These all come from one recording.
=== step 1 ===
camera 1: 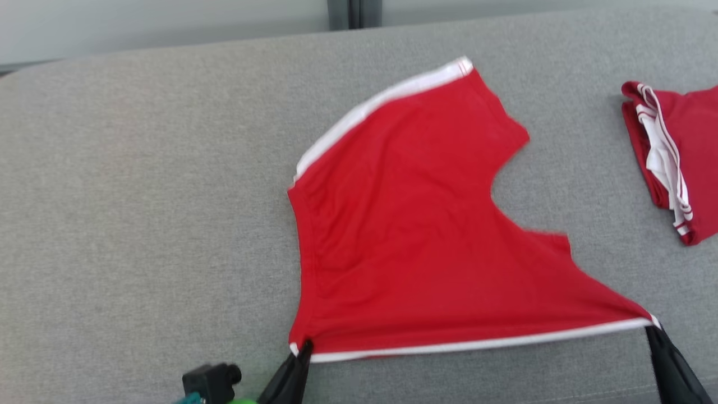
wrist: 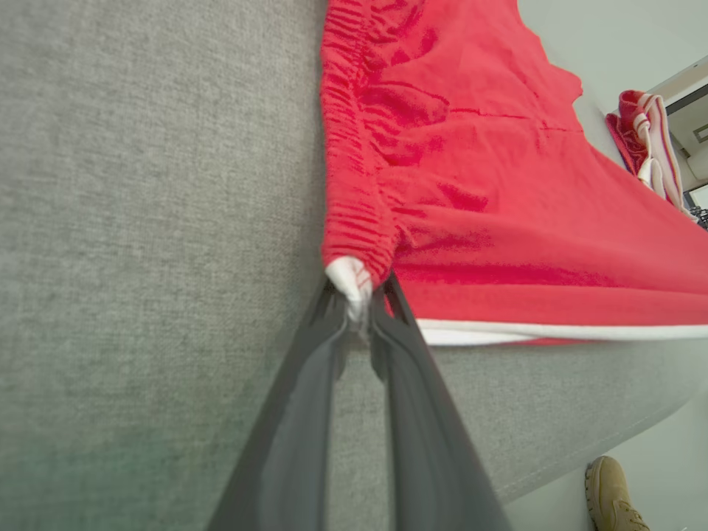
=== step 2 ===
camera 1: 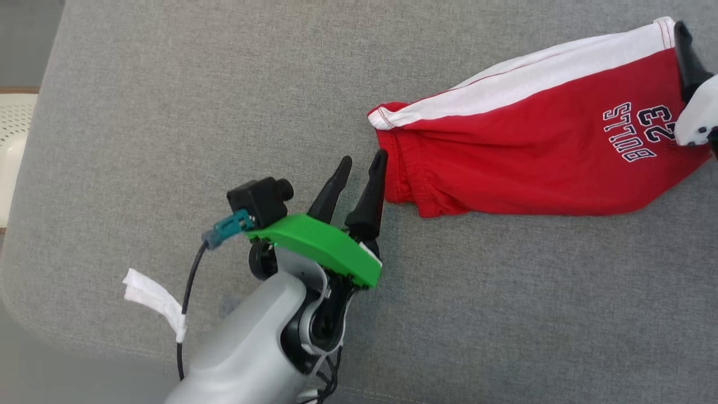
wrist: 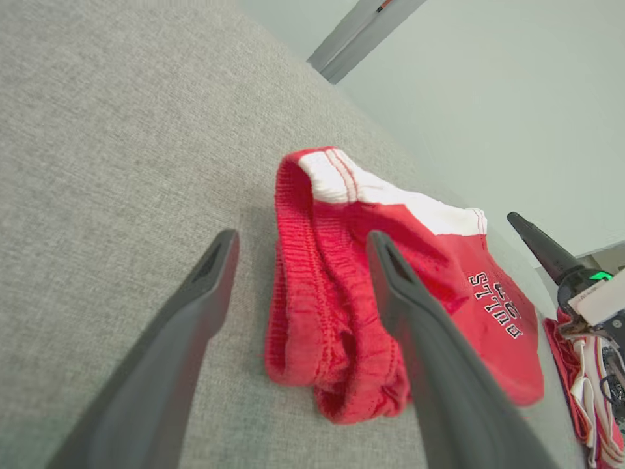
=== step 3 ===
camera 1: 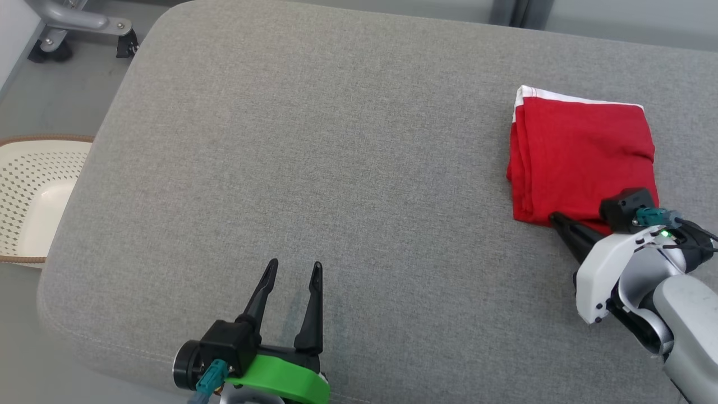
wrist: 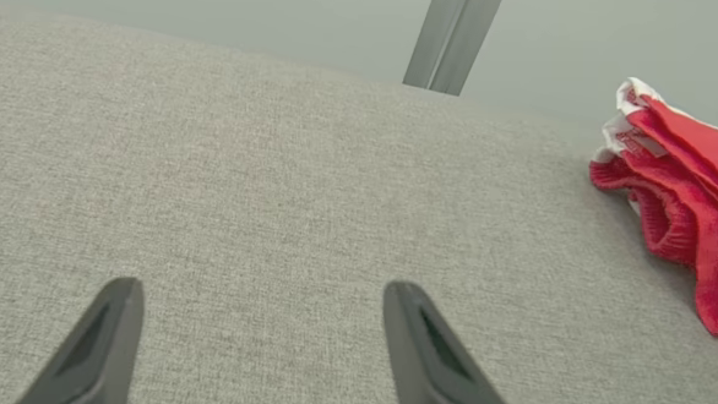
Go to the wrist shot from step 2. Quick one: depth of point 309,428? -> Roughly 0.140 metres
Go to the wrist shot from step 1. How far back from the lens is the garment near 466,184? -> Roughly 0.166 metres
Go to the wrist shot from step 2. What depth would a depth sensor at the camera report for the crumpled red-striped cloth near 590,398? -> Roughly 0.386 metres
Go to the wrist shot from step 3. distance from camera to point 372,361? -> Roughly 0.218 metres
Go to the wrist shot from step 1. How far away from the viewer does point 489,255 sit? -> Roughly 0.152 metres
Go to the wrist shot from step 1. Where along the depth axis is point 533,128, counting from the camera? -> Roughly 0.223 metres
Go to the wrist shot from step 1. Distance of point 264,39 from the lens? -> Roughly 0.126 metres
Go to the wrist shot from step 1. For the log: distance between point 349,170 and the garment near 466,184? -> Roughly 0.069 metres
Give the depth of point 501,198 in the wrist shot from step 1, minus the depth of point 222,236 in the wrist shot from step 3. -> -0.069 metres
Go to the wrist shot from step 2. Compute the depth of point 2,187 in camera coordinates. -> Roughly 0.096 metres
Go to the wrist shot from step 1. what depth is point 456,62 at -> Roughly 0.184 metres
